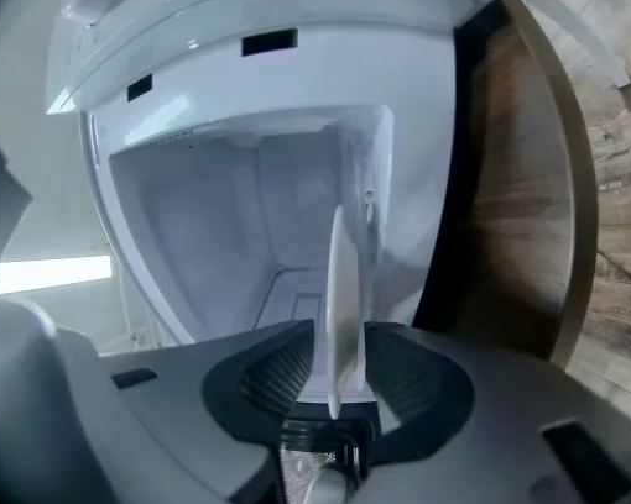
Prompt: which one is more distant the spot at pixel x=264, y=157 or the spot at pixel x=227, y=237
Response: The spot at pixel x=264, y=157.

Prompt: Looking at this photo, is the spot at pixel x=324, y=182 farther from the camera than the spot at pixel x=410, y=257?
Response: Yes.

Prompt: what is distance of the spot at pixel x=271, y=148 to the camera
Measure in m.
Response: Around 0.301 meters.

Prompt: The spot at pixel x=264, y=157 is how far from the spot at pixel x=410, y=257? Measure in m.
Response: Around 0.311 meters.

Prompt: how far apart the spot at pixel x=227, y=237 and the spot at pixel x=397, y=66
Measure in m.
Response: Around 0.269 meters.

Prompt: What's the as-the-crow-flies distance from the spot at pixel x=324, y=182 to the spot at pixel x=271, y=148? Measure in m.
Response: Around 0.115 meters.

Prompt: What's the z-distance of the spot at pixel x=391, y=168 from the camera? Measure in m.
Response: Around 0.073 meters.

